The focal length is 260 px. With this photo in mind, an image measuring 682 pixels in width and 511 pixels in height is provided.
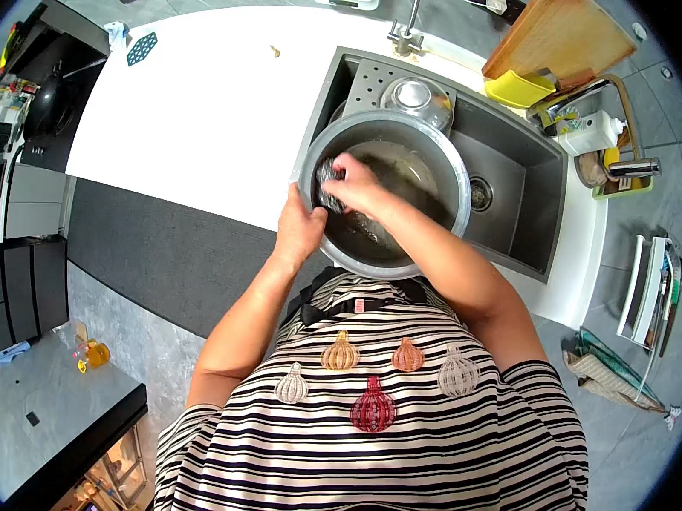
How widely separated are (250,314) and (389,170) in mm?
383

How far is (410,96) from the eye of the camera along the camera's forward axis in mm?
455

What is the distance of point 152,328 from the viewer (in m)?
1.444

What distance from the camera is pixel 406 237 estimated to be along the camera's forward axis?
34.7 centimetres

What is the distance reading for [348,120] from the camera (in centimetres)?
38.7

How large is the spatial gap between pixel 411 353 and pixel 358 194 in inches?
8.72

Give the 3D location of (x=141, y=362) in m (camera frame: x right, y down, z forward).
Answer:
(-1.529, 0.827, 1.470)

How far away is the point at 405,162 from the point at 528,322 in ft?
1.245

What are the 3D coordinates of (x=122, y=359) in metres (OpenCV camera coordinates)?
(-1.773, 0.853, 1.465)

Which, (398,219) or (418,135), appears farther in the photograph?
(418,135)

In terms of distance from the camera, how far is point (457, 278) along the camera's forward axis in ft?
0.992

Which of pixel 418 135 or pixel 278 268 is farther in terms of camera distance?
pixel 418 135

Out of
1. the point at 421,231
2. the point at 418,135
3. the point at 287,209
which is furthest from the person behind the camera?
the point at 418,135

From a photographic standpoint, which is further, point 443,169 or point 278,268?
point 443,169

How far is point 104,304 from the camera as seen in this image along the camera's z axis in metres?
1.417

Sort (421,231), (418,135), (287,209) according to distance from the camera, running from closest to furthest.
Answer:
1. (421,231)
2. (287,209)
3. (418,135)

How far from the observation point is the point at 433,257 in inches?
12.88

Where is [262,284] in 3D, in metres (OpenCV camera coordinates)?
(-0.105, 0.039, 0.343)

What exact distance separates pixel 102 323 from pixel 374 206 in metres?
2.371

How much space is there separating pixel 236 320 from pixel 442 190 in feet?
1.372

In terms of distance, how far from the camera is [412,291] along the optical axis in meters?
0.379

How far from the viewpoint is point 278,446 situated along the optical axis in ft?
0.534

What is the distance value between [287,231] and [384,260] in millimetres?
204
